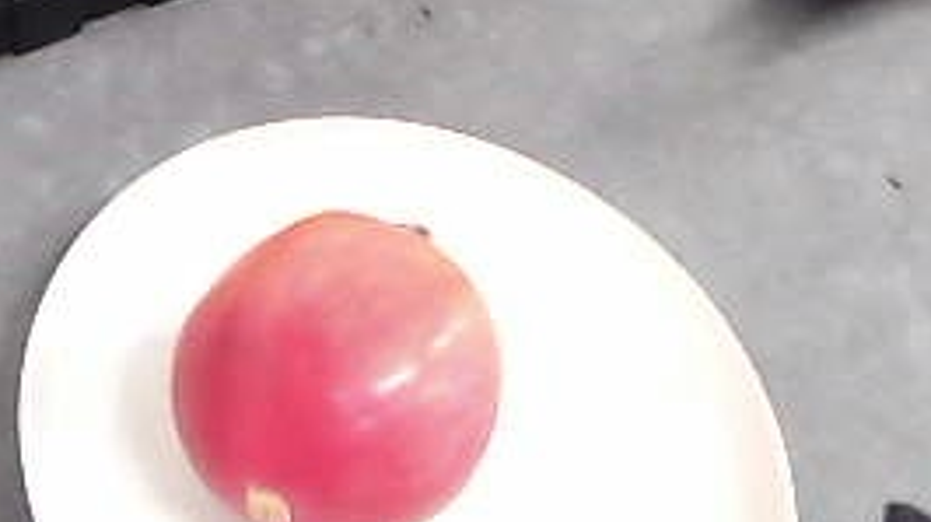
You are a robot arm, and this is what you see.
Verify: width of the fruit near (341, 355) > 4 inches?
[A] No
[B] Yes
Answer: [A] No
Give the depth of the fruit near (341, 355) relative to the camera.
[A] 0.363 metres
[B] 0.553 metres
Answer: [A] 0.363 metres
